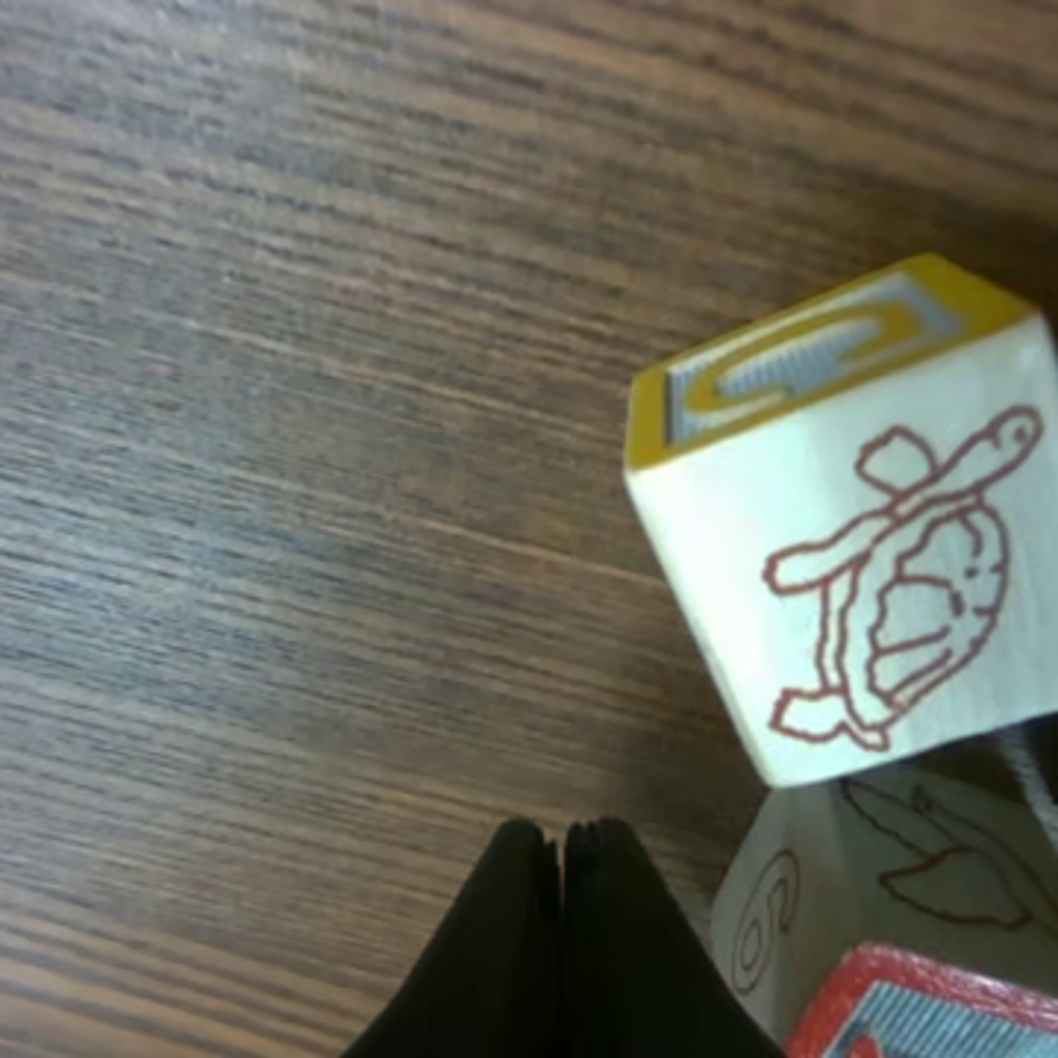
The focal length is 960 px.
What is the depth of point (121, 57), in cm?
8.7
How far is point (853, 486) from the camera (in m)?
0.066
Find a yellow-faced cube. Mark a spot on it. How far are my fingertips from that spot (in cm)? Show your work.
Where the fingertips would meet: at (562, 868), depth ≈ 9.5 cm
Yellow-faced cube: at (859, 489), depth ≈ 6.6 cm
Forward = object depth - fingertip depth = 6.6 - 9.5 = -2.9 cm
Right of the fingertips ≈ 2.1 cm
Down from the fingertips ≈ -3.7 cm
Straight-line distance = √(forward² + right² + down²) = √((-2.9)² + 2.1² + (-3.7)²) = 5.1 cm
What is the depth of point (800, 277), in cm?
9.0
